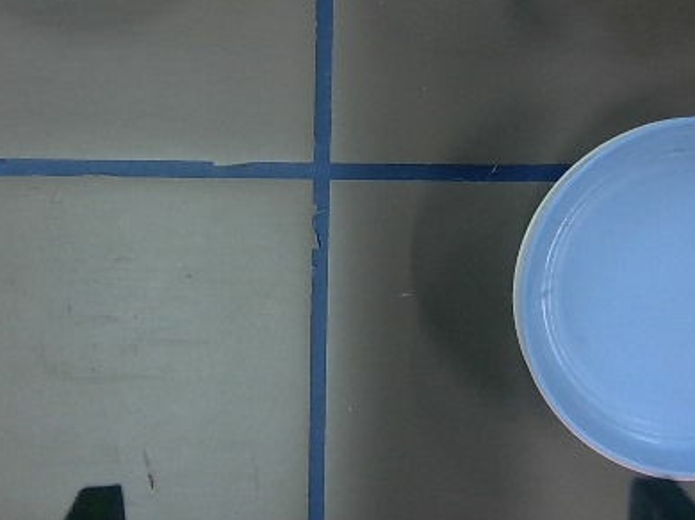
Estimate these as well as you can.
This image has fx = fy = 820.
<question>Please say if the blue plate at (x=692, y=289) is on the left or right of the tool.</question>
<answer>right</answer>
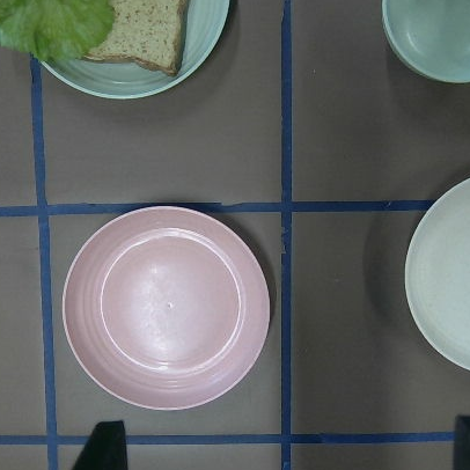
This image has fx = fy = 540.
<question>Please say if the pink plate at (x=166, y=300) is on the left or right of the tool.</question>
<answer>left</answer>
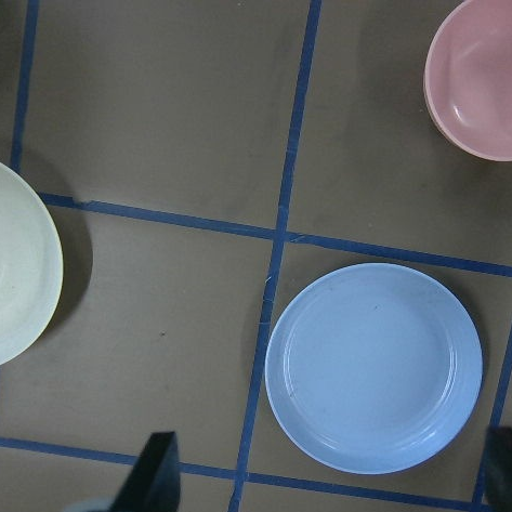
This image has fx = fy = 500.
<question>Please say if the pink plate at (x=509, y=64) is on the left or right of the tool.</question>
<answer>right</answer>
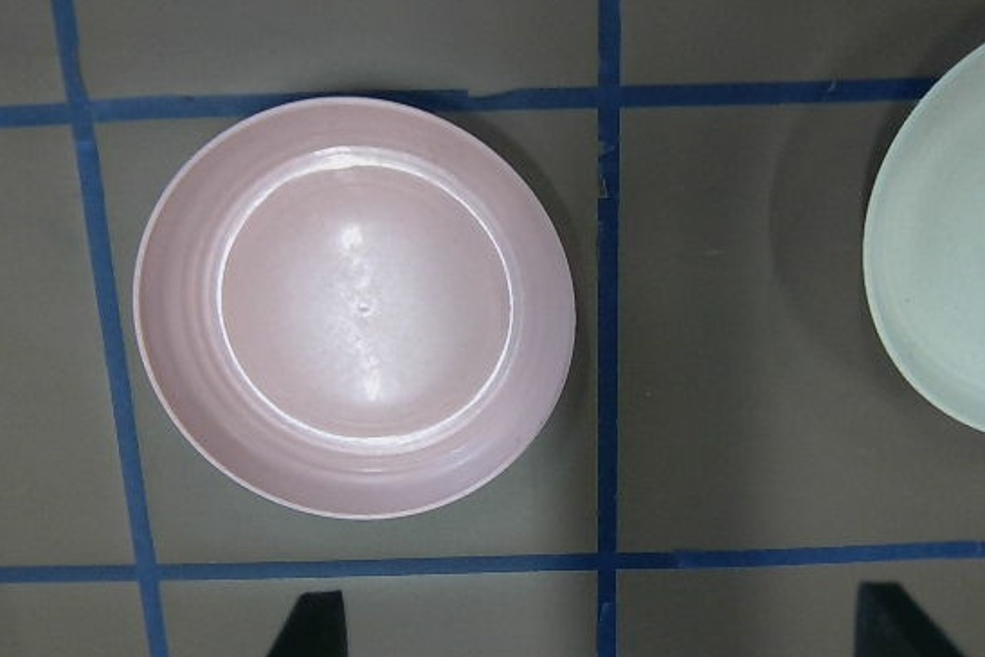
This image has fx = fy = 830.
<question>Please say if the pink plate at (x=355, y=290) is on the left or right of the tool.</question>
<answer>left</answer>
